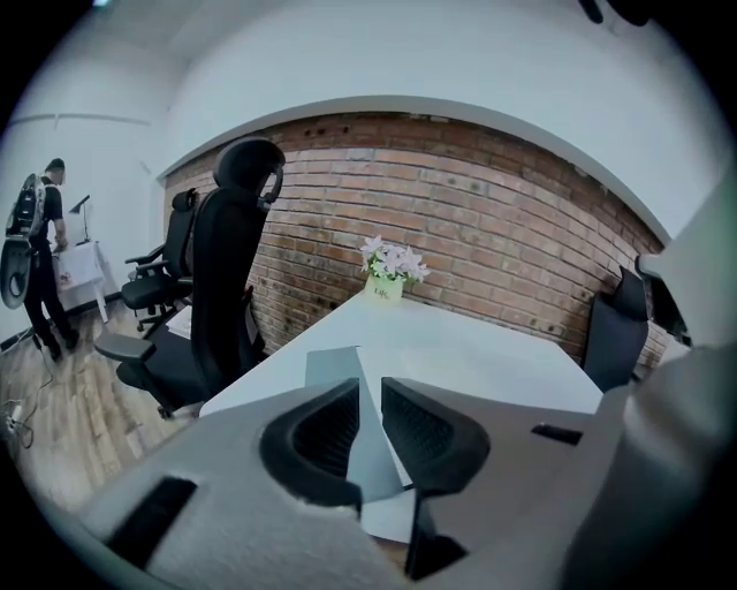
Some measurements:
Query: Which is closer to where the photo was taken from, point column 462, row 161 or point column 326, row 171?
Result: Point column 462, row 161.
Query: Which is closer to where the photo was taken from, point column 432, row 312 or point column 413, row 341?
Result: Point column 413, row 341.
Query: Which is closer to where the photo was taken from, point column 425, row 352 or point column 438, row 221?
Result: Point column 425, row 352.
Query: How far is point column 388, row 158 from me, looking through this camera? Use cm.
Result: 55.8 centimeters.
Query: what is distance between point column 425, row 352 and point column 462, row 161
Use cm.
Result: 64.9 centimeters.
Query: how far away is point column 388, row 158 from point column 413, row 341
Use cm.
Result: 64.8 centimeters.
